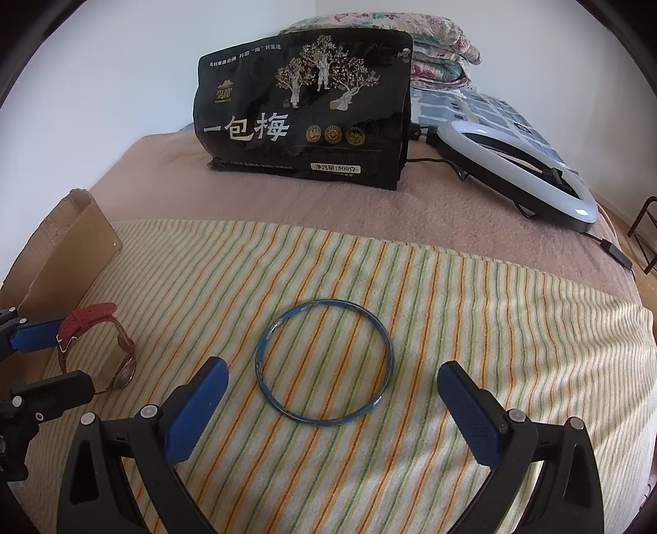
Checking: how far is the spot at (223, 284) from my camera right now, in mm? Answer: 156mm
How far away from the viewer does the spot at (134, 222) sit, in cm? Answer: 22cm
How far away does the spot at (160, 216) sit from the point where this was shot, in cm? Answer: 22cm
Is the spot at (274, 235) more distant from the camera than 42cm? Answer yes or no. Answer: No
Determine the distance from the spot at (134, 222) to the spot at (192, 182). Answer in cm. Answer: 8cm
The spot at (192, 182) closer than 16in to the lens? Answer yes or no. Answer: Yes
